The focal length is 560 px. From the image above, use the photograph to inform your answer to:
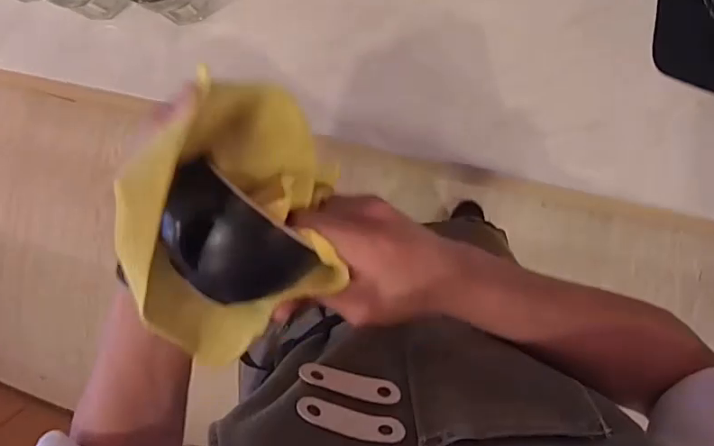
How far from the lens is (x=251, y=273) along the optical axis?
1.025ft

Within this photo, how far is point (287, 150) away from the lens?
0.997 ft

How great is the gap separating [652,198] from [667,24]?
21.0 centimetres

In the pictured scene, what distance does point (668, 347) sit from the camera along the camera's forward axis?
0.373 metres

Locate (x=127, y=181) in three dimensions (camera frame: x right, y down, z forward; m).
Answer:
(-0.112, -0.019, 0.255)

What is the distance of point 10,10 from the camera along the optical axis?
0.534m

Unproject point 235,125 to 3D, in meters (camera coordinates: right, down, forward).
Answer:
(-0.065, -0.052, 0.288)

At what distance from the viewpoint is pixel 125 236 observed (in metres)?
0.264

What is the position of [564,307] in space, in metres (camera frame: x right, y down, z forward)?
(0.146, 0.063, 0.370)

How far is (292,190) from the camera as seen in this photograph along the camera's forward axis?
0.297m

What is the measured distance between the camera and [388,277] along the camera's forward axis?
1.075 ft

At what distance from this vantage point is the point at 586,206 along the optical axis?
1456 millimetres

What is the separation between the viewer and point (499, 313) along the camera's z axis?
35.8 centimetres
